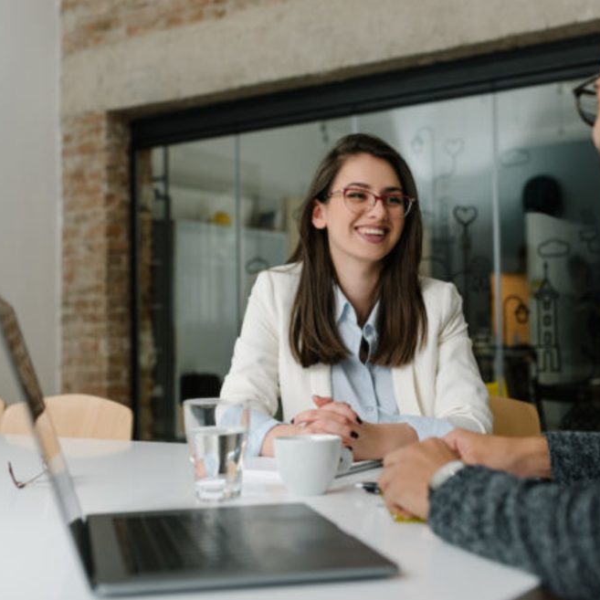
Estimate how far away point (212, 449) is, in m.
1.228
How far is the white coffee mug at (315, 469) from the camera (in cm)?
122.3
